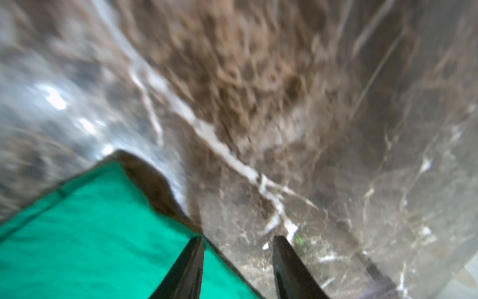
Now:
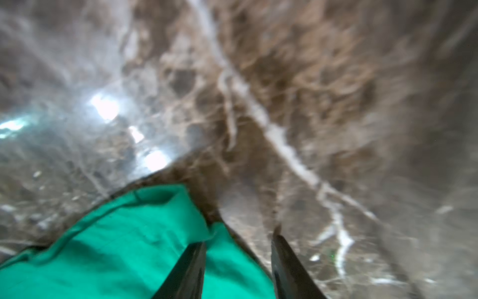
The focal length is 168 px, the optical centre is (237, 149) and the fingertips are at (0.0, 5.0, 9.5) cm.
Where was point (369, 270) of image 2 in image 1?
[316, 251]
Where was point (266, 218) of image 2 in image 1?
[211, 215]
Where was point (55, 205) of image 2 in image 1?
out of view
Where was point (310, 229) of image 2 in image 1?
[257, 220]
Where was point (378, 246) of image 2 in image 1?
[320, 229]
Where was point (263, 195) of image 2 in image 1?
[205, 192]
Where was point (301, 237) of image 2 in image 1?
[249, 229]
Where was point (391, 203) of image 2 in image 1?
[326, 191]
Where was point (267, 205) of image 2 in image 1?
[211, 202]
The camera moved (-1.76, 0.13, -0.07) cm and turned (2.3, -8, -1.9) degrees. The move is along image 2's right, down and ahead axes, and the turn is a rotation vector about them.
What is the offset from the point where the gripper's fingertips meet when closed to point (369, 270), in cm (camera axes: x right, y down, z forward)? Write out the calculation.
In image 1: (316, 251)
Lens distortion: small
Without the rotation = (316, 251) rotated by (-2.3, 8, 1.9) degrees = (346, 273)
Parallax in x = 346 - 369 = -23 px
Pixels from centre = 346 - 237 = 109 px
Depth = (focal length * move right - pixels from centre * move ahead) / parallax = (168 * (-1.76) - 109 * (-0.07)) / (-23) = (-295.68 - (-7.63)) / (-23) = -288.05 / (-23) = 12.5 cm
Right of the camera: about 9.9 cm
Down from the camera: about 8.5 cm
From the fingertips = (right, down, depth) - fingertips = (9.9, 8.5, 12.5) - (0.0, 5.0, 9.5) = (9.9, 3.5, 3.0) cm
Would closing now pinch that exact spot? no
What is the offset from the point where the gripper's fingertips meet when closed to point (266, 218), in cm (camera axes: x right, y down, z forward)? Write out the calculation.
In image 1: (211, 215)
Lens distortion: small
Without the rotation = (211, 215) rotated by (-2.3, 8, 1.9) degrees = (232, 222)
Parallax in x = 232 - 266 = -34 px
Pixels from centre = 232 - 237 = -5 px
Depth = (focal length * move right - pixels from centre * move ahead) / parallax = (168 * (-1.76) - (-5) * (-0.07)) / (-34) = (-295.68 - 0.35) / (-34) = -296.03 / (-34) = 8.7 cm
Right of the camera: about 1.5 cm
Down from the camera: about 3.3 cm
From the fingertips = (right, down, depth) - fingertips = (1.5, 3.3, 8.7) - (0.0, 5.0, 9.5) = (1.5, -1.7, -0.8) cm
Would closing now pinch that exact spot? no
